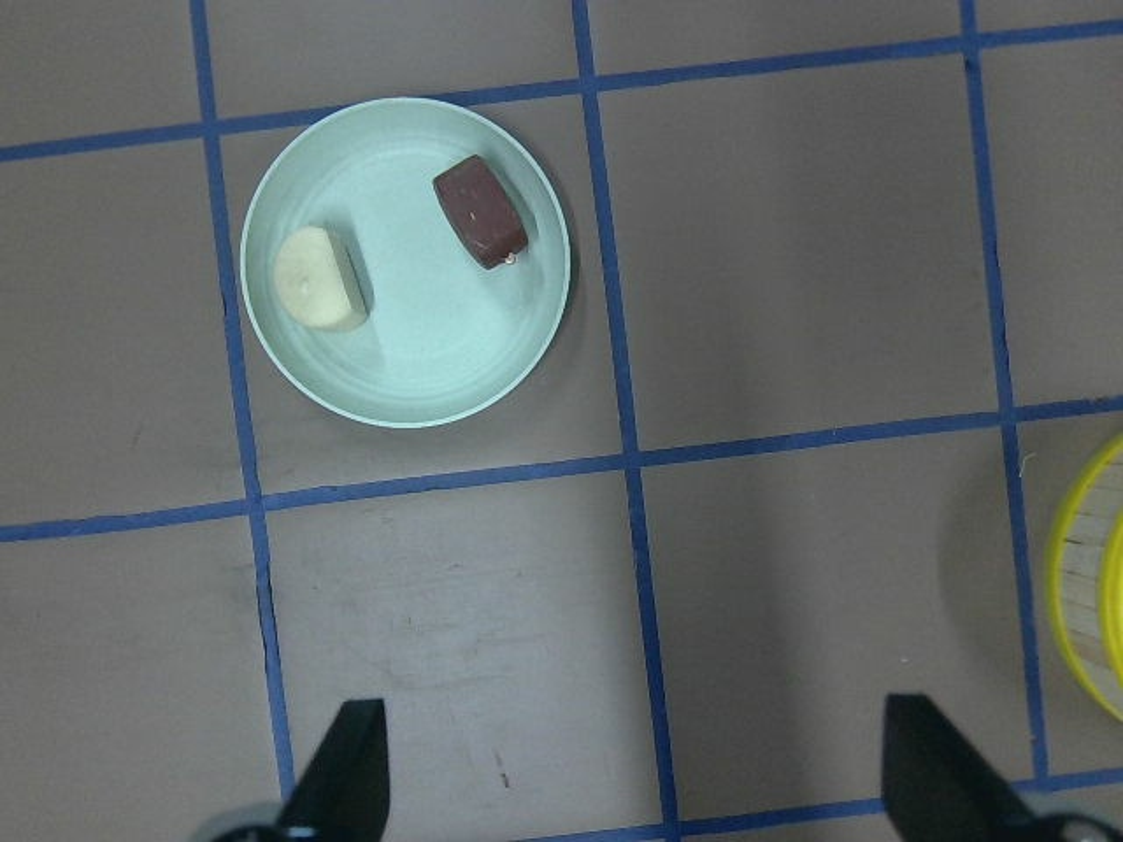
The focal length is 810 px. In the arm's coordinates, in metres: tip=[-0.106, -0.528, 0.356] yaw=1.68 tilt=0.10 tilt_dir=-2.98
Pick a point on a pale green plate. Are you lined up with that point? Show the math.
Pale green plate: pixel (423, 369)
Spot straight below the gripper: (589, 510)
Gap right in the picture ≈ -0.104 m
Gap up in the picture ≈ 0.092 m
Picture right, in the arm's axes = (cos(yaw), sin(yaw)) = (cos(1.68), sin(1.68)) = (-0.109, 0.994)
Picture up, in the arm's axes = (-sin(yaw), cos(yaw)) = (-0.994, -0.109)
Move = gap right · picture right + gap up · picture up = -0.104 · (-0.109, 0.994) + 0.092 · (-0.994, -0.109) = (-0.080, -0.113) m
New position = tip + move = (-0.106, -0.528) + (-0.080, -0.113) = (-0.186, -0.641) m
Distance to move = √((-0.080)² + (-0.113)²) = 0.138 m
Lined up (within 0.02 m)? 0.138 ≥ 0.02, so no
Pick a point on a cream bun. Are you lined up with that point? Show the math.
Cream bun: pixel (321, 278)
Spot straight below the gripper: (589, 510)
Gap right in the picture ≈ -0.157 m
Gap up in the picture ≈ 0.144 m
Picture right, in the arm's axes = (cos(yaw), sin(yaw)) = (cos(1.68), sin(1.68)) = (-0.109, 0.994)
Picture up, in the arm's axes = (-sin(yaw), cos(yaw)) = (-0.994, -0.109)
Move = gap right · picture right + gap up · picture up = -0.157 · (-0.109, 0.994) + 0.144 · (-0.994, -0.109) = (-0.126, -0.172) m
New position = tip + move = (-0.106, -0.528) + (-0.126, -0.172) = (-0.232, -0.700) m
Distance to move = √((-0.126)² + (-0.172)²) = 0.213 m
Lined up (within 0.02 m)? 0.213 ≥ 0.02, so no
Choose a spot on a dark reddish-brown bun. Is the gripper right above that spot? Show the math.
Dark reddish-brown bun: pixel (481, 207)
Spot straight below the gripper: (589, 510)
Gap right in the picture ≈ -0.062 m
Gap up in the picture ≈ 0.182 m
Picture right, in the arm's axes = (cos(yaw), sin(yaw)) = (cos(1.68), sin(1.68)) = (-0.109, 0.994)
Picture up, in the arm's axes = (-sin(yaw), cos(yaw)) = (-0.994, -0.109)
Move = gap right · picture right + gap up · picture up = -0.062 · (-0.109, 0.994) + 0.182 · (-0.994, -0.109) = (-0.174, -0.081) m
New position = tip + move = (-0.106, -0.528) + (-0.174, -0.081) = (-0.280, -0.609) m
Distance to move = √((-0.174)² + (-0.081)²) = 0.192 m
Lined up (within 0.02 m)? 0.192 ≥ 0.02, so no
